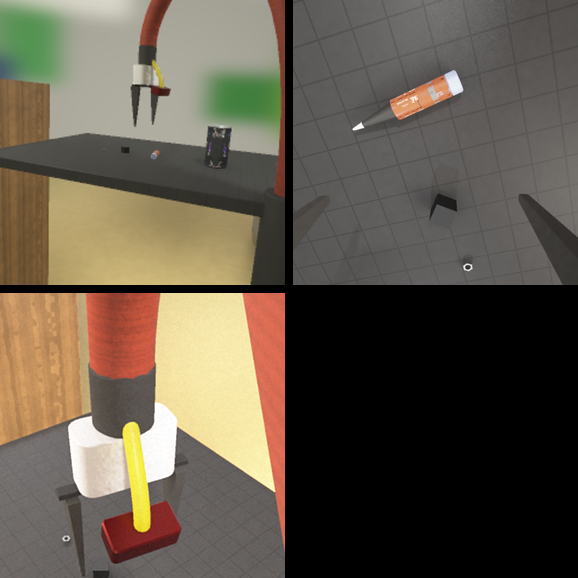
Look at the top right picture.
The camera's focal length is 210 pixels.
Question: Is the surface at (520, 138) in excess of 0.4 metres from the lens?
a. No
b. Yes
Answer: a.

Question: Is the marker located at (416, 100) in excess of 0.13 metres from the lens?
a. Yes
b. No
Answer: a.

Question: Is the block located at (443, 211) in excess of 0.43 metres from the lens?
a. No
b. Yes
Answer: a.

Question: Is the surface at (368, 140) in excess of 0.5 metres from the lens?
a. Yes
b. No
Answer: b.

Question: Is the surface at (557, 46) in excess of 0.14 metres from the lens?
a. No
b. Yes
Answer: b.

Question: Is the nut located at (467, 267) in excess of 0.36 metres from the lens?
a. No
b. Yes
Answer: a.

